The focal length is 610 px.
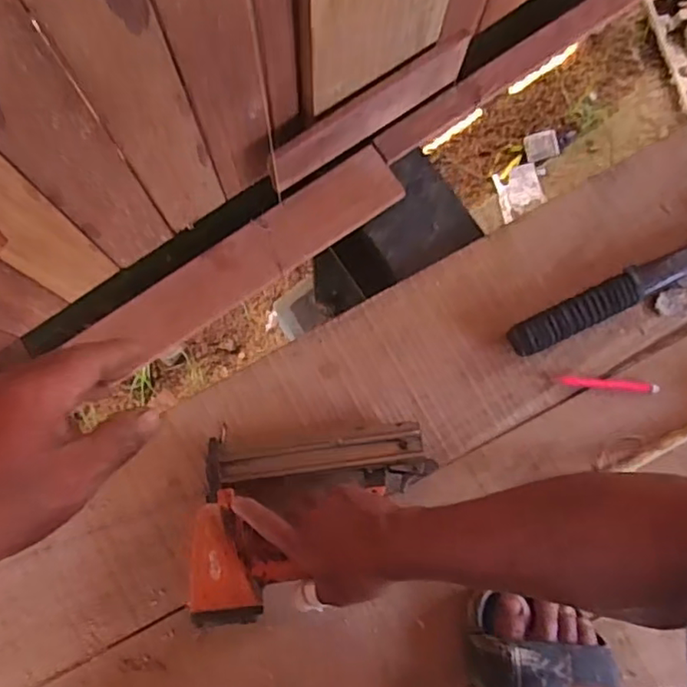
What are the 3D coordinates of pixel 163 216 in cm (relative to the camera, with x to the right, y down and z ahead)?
(-17.9, -12.4, 60.2)

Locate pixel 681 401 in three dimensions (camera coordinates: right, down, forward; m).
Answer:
(0.320, 0.059, 0.628)

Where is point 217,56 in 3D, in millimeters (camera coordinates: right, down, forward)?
(-95, -209, 464)

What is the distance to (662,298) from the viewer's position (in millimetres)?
653

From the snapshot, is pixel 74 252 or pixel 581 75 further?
pixel 581 75

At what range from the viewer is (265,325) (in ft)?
4.96

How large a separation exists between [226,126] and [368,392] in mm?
280

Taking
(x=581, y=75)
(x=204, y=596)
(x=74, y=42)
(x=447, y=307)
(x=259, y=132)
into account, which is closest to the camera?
(x=74, y=42)

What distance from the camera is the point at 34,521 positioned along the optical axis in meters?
0.28

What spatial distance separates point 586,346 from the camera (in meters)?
0.64

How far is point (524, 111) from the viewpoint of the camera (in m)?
1.63

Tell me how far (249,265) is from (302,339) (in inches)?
3.70

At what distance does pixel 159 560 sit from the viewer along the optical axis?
588 millimetres

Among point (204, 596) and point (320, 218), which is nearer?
point (204, 596)

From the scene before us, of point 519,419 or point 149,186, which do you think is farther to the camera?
point 519,419

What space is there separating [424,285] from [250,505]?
0.931ft

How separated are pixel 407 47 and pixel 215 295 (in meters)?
0.29

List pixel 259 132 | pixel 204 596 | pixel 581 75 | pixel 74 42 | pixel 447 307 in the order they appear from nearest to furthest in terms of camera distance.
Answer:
pixel 74 42, pixel 204 596, pixel 259 132, pixel 447 307, pixel 581 75

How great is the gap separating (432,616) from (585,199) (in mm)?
449

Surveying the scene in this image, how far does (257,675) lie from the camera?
0.57 meters

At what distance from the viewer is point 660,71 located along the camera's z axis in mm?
1645

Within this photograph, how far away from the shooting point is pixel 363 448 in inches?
22.91

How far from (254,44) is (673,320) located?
47.0 centimetres
